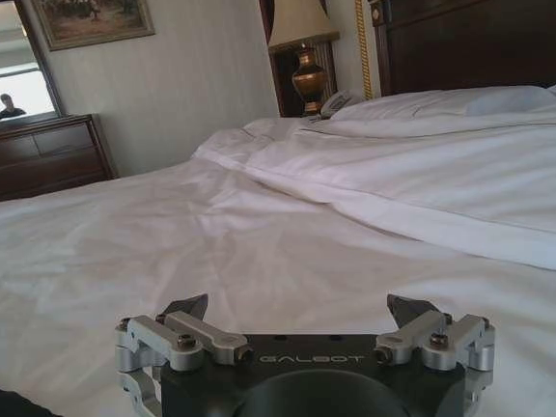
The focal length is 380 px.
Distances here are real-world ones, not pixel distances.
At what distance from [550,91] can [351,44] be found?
1242 mm

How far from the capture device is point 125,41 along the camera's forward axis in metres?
3.02

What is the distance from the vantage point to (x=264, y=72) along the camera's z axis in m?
3.45

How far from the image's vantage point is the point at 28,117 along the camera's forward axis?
2899 mm

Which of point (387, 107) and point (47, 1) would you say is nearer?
point (387, 107)

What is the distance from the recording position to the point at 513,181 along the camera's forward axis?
0.39 m

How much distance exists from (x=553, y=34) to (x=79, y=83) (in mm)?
3062

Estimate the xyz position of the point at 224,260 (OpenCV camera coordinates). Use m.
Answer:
(-0.078, 0.075, 0.548)

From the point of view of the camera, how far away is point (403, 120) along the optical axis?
2.547 feet

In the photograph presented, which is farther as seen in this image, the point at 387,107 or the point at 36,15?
the point at 36,15

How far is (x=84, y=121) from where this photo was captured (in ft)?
8.67

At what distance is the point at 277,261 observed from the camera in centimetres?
50.5

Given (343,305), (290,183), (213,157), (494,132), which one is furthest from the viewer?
(213,157)

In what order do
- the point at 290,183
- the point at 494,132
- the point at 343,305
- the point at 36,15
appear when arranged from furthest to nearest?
the point at 36,15
the point at 290,183
the point at 494,132
the point at 343,305

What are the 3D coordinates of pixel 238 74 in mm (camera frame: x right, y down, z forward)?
(-347, -1189, 3374)

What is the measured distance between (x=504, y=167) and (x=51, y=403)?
1.693 feet

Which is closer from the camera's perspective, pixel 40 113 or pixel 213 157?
pixel 213 157

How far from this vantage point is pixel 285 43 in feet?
6.92

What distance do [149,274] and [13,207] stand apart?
88.2 cm

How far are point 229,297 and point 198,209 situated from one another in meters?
0.36

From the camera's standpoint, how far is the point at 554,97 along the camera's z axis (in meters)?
1.08

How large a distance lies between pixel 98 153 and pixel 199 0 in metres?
1.52

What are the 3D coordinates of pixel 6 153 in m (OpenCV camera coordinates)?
(-1.823, -0.366, 2.530)
